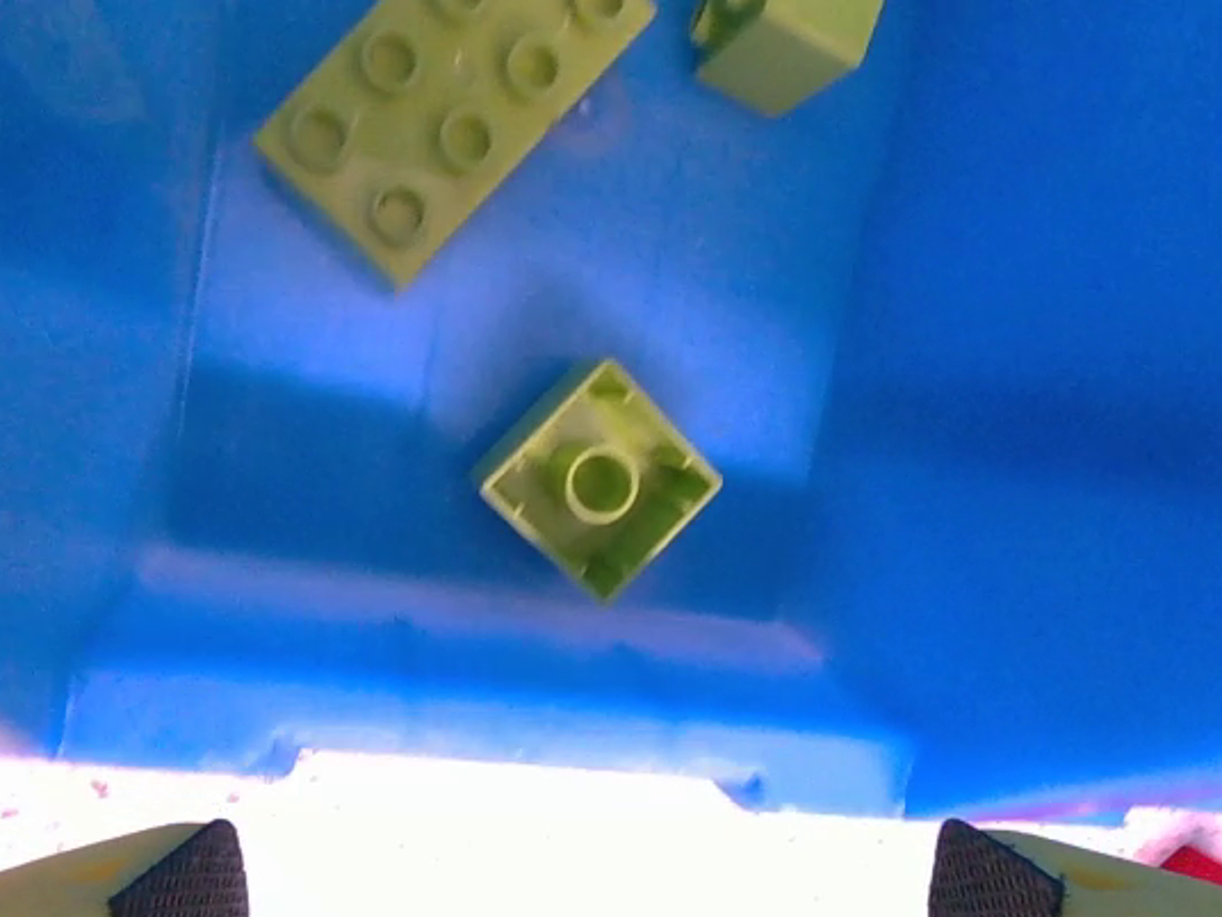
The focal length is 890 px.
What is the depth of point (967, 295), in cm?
15.1
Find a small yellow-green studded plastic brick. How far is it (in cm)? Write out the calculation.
Position in the image: (593, 477)
Edges: (534, 541), (663, 412)
Span in pixels = sqrt((663 - 534)**2 + (541 - 412)**2) = 182 px
Actual span ~ 3.2 cm
Distance from the camera = focal length * actual span / span in pixels = 890 * 3.2 / 182 = 15.6 cm
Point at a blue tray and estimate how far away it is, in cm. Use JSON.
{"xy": [970, 313], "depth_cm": 15.0}
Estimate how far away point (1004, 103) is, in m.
0.15
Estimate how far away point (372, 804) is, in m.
0.18
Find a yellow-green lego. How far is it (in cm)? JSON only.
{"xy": [767, 51], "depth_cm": 15.2}
